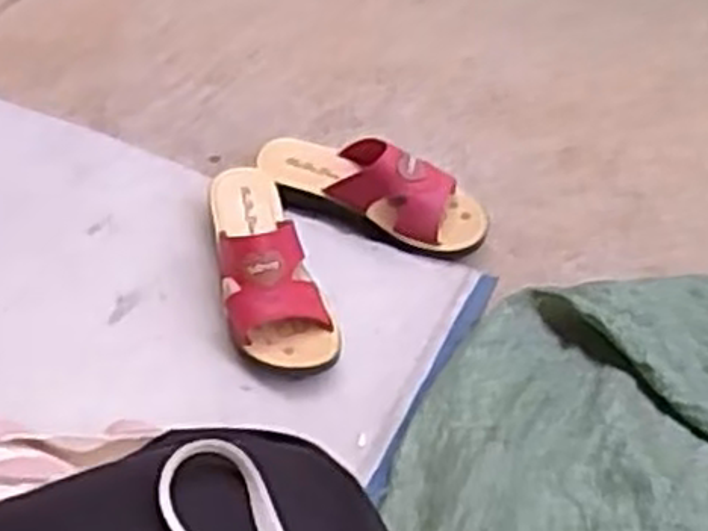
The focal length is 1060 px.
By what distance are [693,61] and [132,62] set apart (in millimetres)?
635

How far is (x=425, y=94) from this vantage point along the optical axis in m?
1.172

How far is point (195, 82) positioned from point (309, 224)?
0.831 ft

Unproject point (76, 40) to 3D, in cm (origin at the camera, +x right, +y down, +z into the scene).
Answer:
(-31.0, -25.2, 119.0)

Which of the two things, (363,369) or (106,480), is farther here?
(363,369)

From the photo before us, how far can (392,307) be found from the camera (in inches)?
37.65

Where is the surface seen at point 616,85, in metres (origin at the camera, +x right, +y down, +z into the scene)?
(0.292, -0.200, 1.180)

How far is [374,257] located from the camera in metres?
0.997

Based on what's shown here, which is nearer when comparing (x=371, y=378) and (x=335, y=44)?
(x=371, y=378)

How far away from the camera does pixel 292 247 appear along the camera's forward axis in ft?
3.010

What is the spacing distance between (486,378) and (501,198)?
23.8cm

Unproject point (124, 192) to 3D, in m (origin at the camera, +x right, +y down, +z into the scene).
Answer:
(-0.225, -0.071, 1.046)

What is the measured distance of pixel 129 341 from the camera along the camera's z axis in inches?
36.97

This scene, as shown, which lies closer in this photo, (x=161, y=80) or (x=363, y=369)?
(x=363, y=369)

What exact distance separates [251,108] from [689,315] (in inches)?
19.57

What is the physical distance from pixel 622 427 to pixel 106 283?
0.476 metres

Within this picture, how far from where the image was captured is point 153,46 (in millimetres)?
1196

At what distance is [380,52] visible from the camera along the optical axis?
121.9 centimetres

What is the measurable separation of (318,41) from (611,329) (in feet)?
1.682

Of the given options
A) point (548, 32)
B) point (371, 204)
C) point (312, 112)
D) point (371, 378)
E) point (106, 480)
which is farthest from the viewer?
point (548, 32)

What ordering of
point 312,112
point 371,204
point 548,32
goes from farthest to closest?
point 548,32 → point 312,112 → point 371,204

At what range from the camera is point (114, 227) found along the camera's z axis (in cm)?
102.5

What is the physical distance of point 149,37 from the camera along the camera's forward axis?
120.6cm
